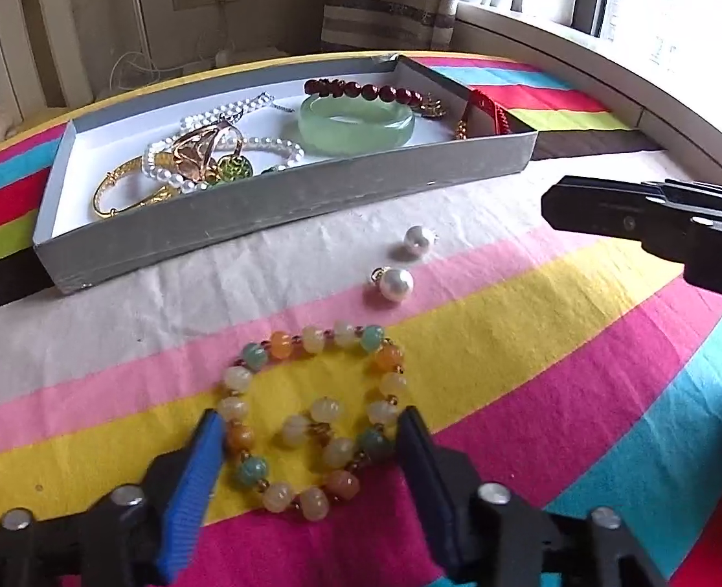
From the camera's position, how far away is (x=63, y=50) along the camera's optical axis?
646 mm

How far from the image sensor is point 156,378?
131 mm

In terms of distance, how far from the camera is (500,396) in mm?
140

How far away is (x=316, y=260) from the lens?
17.8cm

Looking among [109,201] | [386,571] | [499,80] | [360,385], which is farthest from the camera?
[499,80]

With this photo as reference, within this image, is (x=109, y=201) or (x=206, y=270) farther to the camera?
(x=109, y=201)

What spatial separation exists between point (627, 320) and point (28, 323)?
29.6 centimetres

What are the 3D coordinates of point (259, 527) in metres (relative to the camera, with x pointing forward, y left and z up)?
(0.102, 0.029, -0.070)

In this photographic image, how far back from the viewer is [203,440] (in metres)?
0.095

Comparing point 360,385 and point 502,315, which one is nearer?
point 360,385

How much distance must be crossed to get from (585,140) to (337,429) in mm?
362

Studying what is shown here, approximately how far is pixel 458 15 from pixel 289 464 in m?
0.803

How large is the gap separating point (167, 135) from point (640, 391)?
33.1cm

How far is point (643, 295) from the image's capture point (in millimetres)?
187

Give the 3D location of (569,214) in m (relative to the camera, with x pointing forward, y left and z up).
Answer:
(0.145, -0.085, 0.033)

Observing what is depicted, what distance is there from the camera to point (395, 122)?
237 millimetres

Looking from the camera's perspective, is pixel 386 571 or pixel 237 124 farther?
pixel 237 124

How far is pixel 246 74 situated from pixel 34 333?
0.819ft

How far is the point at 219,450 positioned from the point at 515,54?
0.710 meters

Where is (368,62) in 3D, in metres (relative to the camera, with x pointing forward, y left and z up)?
(0.319, -0.013, 0.209)

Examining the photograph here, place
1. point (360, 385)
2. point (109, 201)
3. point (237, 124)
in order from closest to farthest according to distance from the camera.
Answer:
point (360, 385), point (109, 201), point (237, 124)

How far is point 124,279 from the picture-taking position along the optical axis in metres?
0.162

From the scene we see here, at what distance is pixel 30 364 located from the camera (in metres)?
0.126
